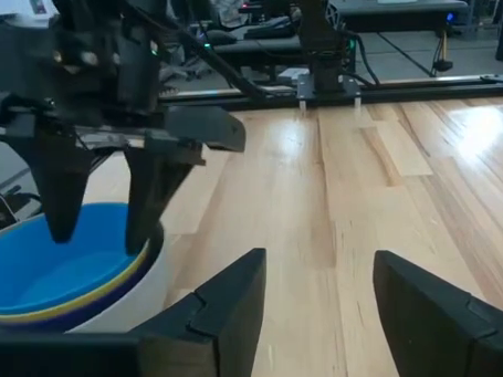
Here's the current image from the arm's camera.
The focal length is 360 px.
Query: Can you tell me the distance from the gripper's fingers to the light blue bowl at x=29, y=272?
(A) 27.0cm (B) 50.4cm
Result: A
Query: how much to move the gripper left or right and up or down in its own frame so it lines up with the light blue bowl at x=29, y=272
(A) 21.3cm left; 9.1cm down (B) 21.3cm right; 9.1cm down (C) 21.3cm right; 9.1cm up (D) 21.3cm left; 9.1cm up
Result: A
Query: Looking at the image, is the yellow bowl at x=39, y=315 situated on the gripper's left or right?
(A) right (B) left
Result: B
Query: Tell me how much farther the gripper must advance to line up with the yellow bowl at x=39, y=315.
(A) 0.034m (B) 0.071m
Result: B
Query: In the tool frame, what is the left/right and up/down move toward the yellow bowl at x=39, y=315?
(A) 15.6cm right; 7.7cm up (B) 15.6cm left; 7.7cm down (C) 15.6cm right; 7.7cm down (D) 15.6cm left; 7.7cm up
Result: B
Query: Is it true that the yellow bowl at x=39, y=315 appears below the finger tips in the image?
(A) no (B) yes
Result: B
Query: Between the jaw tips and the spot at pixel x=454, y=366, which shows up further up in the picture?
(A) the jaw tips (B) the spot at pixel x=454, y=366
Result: A
